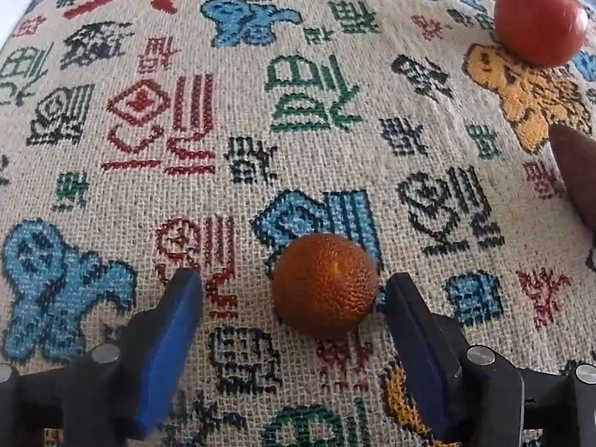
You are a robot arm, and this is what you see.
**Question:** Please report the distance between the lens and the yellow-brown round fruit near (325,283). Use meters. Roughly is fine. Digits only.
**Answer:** 0.10

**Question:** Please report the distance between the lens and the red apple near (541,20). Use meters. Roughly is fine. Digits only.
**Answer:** 0.18

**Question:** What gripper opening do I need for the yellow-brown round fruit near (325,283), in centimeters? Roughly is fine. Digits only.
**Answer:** 3

